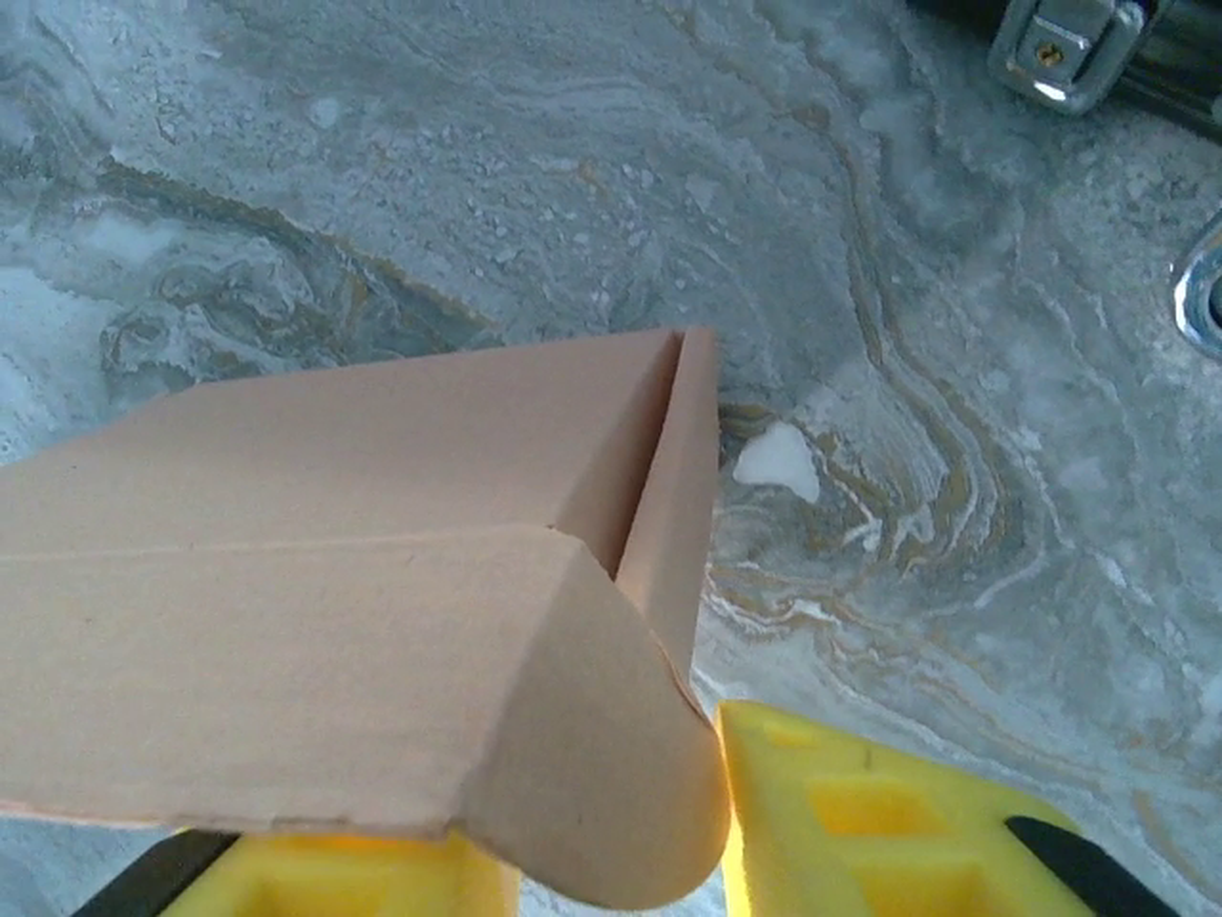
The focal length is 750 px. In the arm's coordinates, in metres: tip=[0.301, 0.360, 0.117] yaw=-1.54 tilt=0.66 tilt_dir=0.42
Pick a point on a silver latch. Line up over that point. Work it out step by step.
Silver latch: pixel (1062, 52)
Where the gripper would land: (730, 659)
Error right in the image ≈ 0.080 m
Error up in the image ≈ 0.125 m
Image right, in the arm's axes = (cos(yaw), sin(yaw)) = (cos(-1.54), sin(-1.54)) = (0.031, -1.000)
Image up, in the arm's axes = (-sin(yaw), cos(yaw)) = (1.000, 0.031)
Move = error right · image right + error up · image up = 0.080 · (0.031, -1.000) + 0.125 · (1.000, 0.031) = (0.127, -0.076) m
Goal = tip + move = (0.301, 0.360) + (0.127, -0.076) = (0.428, 0.284) m
Length of the move = √(0.127² + (-0.076)²) = 0.148 m
Lined up before the move (within 0.02 m)? 0.148 ≥ 0.02, so no
